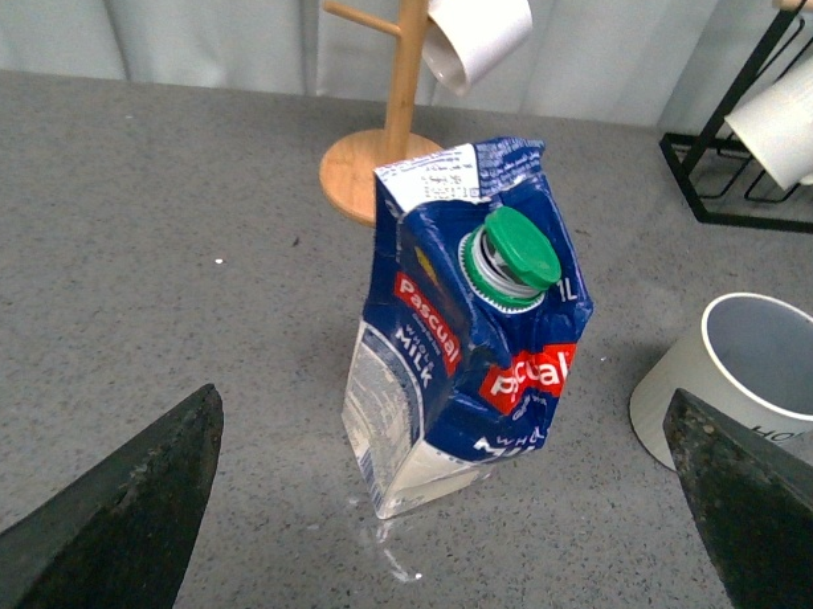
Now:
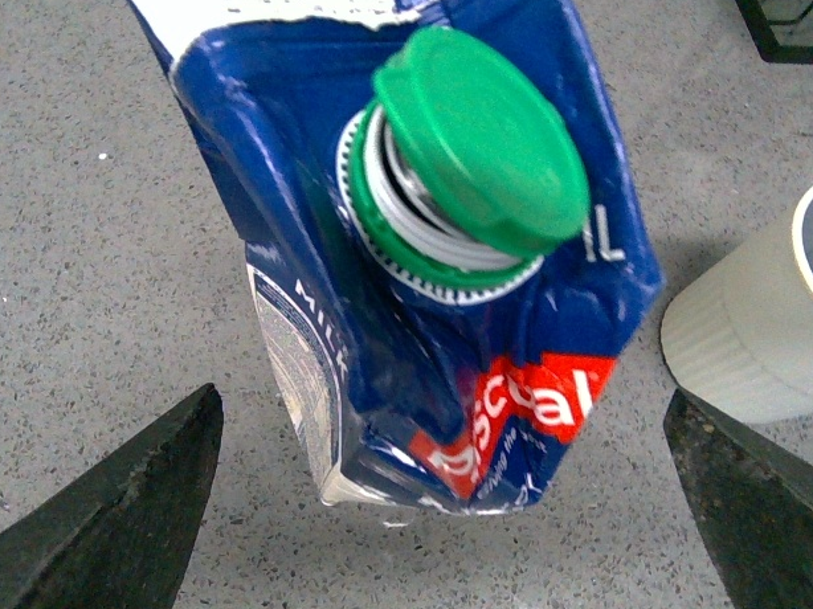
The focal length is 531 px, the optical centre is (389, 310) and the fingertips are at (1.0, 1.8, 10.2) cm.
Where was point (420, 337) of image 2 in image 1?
[492, 326]
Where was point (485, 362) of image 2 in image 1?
[517, 349]
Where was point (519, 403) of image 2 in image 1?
[532, 378]
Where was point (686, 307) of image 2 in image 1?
[644, 388]
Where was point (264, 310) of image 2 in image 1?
[361, 357]
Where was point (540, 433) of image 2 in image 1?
[543, 392]
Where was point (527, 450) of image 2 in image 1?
[536, 408]
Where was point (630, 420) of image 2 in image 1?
[608, 471]
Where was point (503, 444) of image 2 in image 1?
[524, 399]
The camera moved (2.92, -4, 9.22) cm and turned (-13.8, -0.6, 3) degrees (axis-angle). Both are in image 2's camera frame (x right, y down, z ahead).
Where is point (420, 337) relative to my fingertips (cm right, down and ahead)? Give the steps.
Same point in image 1: (492, 326)
Lens distortion: small
Without the rotation = (492, 326) rotated by (13.8, 0.6, -3) degrees = (498, 191)
Disparity in y = 191 - 337 = -146 px
Pixels from centre = 191 - 310 = -119 px
Depth = (focal length * move down - pixels from centre * move ahead) / disparity = (531 * (-4) - (-119) * 9.22) / (-146) = (-2124 - (-1097.18)) / (-146) = -1026.82 / (-146) = 7.0 cm
Right of the camera = (x - centre x) * depth / focal length = (420 - 389) * 7.0 / 531 = 0.4 cm
Down from the camera = (y - centre y) * depth / focal length = (337 - 310) * 7.0 / 531 = 0.4 cm
Offset = (right, down, depth) - fingertips = (0.4, 0.4, 7.0) - (1.0, 1.8, 10.2) = (-0.6, -1.4, -3.2) cm
If I closed now, would that point be between the fingertips? no
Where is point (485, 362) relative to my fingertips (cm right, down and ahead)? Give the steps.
Same point in image 1: (517, 349)
Lens distortion: small
Without the rotation = (517, 349) rotated by (13.8, 0.6, -3) degrees = (523, 213)
Disparity in y = 213 - 362 = -149 px
Pixels from centre = 213 - 310 = -97 px
Depth = (focal length * move down - pixels from centre * move ahead) / disparity = (531 * (-4) - (-97) * 9.22) / (-149) = (-2124 - (-894.34)) / (-149) = -1229.66 / (-149) = 8.3 cm
Right of the camera = (x - centre x) * depth / focal length = (485 - 389) * 8.3 / 531 = 1.5 cm
Down from the camera = (y - centre y) * depth / focal length = (362 - 310) * 8.3 / 531 = 0.8 cm
Offset = (right, down, depth) - fingertips = (1.5, 0.8, 8.3) - (1.0, 1.8, 10.2) = (0.5, -1.0, -1.9) cm
If I closed now, would that point be between the fingertips? no
